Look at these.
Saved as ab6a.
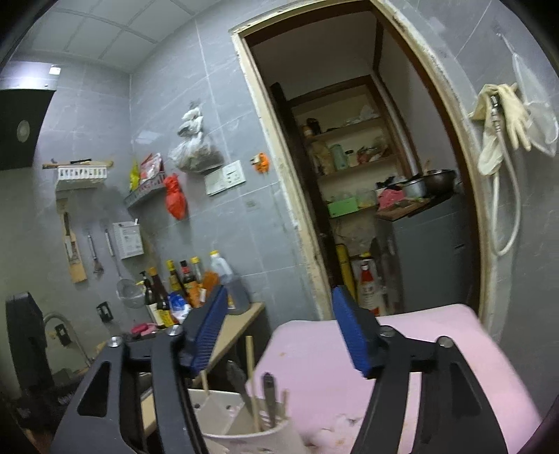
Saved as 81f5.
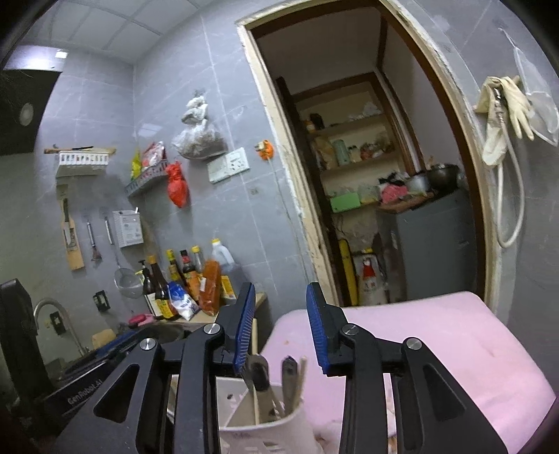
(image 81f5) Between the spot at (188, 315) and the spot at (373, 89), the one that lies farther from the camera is the spot at (373, 89).
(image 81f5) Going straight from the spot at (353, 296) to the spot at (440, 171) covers 117.6 centimetres.
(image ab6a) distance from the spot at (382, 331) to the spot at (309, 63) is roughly 225.1 centimetres
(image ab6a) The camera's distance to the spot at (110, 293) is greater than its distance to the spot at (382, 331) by 60.5 centimetres.
